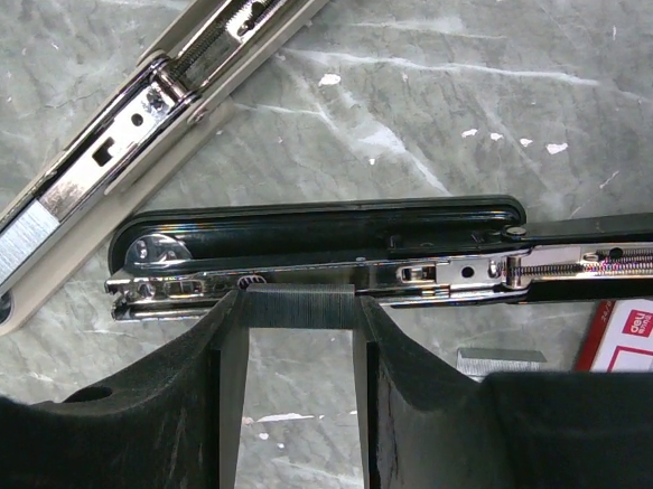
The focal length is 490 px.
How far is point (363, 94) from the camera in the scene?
0.170m

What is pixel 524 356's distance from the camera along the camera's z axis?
195 mm

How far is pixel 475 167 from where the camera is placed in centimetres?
17.4

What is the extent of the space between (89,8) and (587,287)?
194mm

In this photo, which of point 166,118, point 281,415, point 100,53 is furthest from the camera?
point 281,415

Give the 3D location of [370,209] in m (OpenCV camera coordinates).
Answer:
(0.016, -0.013, 0.176)

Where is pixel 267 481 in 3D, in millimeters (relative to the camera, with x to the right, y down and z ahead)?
(-28, 111, 226)

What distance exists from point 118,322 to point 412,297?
0.128 metres

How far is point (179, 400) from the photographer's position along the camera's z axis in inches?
2.94

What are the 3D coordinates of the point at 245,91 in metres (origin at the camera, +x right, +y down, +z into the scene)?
(-0.029, -0.055, 0.173)

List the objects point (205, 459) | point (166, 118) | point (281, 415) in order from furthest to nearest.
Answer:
1. point (281, 415)
2. point (166, 118)
3. point (205, 459)

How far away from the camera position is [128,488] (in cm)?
5.9

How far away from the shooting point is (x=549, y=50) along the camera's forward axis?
0.161 m

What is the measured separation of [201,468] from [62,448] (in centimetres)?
4.3

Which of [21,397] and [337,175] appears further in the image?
[21,397]

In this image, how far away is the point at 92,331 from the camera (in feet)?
0.688

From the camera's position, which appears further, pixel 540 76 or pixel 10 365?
pixel 10 365

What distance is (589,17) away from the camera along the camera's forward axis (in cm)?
15.7

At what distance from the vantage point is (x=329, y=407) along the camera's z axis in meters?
0.210

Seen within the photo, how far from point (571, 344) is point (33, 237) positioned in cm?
20.5

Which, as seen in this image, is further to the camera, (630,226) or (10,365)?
(10,365)

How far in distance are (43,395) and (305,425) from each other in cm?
12.2

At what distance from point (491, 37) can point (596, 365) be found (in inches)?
4.91
